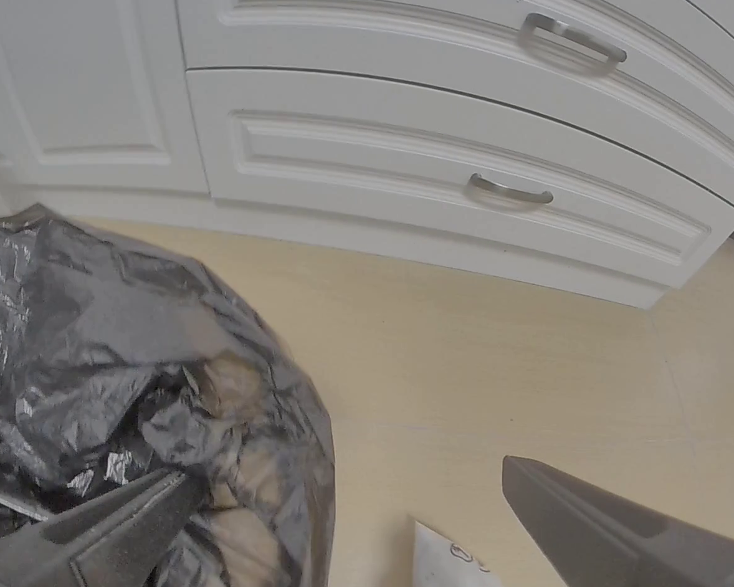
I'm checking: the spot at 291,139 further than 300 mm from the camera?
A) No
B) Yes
B
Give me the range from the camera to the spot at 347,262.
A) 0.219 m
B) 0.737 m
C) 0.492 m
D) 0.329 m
C
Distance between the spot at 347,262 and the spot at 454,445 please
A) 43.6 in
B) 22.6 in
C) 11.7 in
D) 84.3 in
C
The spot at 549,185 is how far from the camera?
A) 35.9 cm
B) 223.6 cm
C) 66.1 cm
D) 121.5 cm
A
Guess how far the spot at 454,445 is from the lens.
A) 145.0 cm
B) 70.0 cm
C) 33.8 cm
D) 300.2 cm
C
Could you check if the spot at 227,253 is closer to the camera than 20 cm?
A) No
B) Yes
A
